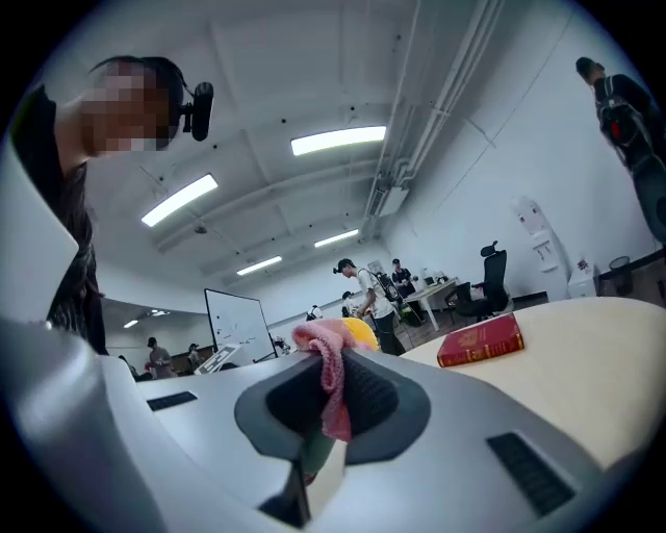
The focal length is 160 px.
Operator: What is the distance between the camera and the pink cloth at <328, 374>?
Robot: 0.09 metres
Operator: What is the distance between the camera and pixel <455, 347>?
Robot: 0.42 metres
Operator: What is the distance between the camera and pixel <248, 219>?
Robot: 3.20 metres
